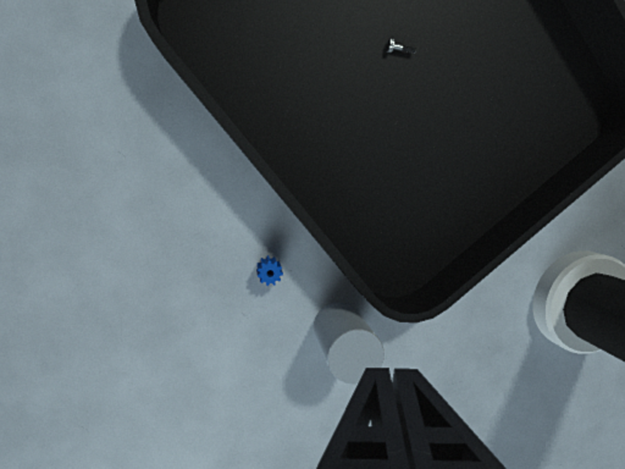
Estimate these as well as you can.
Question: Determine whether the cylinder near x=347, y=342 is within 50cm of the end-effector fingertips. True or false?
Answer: true

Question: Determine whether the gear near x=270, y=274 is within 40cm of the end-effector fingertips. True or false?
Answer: true

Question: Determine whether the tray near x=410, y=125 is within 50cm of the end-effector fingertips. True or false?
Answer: true

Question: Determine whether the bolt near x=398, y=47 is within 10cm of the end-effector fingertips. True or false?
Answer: false

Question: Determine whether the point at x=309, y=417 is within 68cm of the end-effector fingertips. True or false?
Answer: true

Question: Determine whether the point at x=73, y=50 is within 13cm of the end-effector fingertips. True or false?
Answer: false

